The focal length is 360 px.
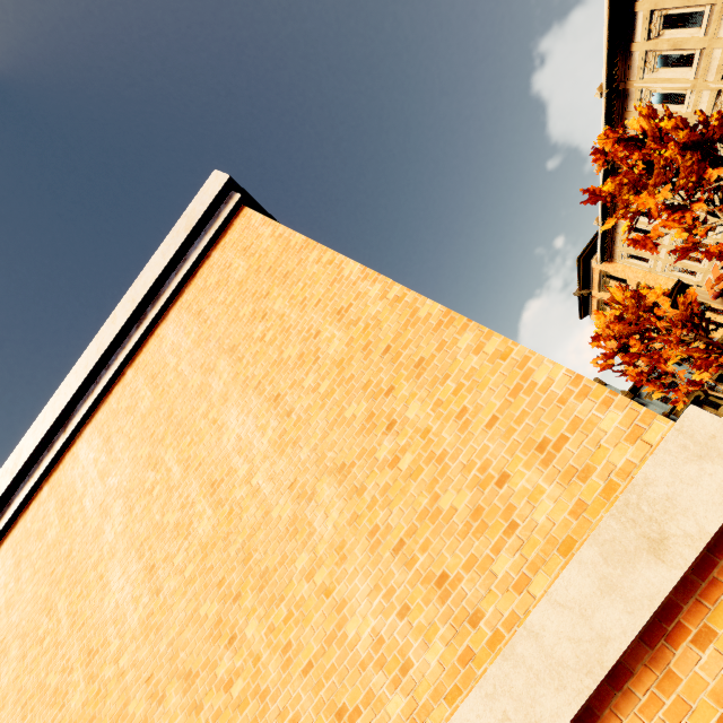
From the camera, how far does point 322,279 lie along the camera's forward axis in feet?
13.7

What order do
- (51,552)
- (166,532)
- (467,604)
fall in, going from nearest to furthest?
(467,604)
(166,532)
(51,552)

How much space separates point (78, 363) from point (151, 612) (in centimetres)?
447

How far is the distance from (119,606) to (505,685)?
13.4 ft

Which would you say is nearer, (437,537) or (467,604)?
(467,604)

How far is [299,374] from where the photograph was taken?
3830 millimetres

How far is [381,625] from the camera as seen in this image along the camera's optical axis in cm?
257

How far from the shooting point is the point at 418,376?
3.11 m

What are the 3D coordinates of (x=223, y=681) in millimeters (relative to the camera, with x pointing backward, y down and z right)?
(-3033, 2687, -1161)

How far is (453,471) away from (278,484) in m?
1.71

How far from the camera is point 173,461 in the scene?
173 inches

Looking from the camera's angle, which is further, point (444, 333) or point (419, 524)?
point (444, 333)

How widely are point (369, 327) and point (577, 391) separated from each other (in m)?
1.86

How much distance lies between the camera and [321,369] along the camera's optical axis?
370 centimetres

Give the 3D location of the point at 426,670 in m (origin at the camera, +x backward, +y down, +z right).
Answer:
(-2.34, 2.00, 0.42)

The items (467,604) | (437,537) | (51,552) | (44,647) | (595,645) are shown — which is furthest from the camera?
(51,552)

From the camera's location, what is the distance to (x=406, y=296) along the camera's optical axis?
137 inches

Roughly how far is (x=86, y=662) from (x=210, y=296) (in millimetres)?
4505

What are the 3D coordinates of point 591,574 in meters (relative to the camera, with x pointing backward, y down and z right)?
(-2.02, 1.19, 1.28)

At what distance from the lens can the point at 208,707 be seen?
302 cm

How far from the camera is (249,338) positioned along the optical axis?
14.7 ft

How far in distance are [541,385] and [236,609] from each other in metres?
3.20

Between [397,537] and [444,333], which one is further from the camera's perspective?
[444,333]
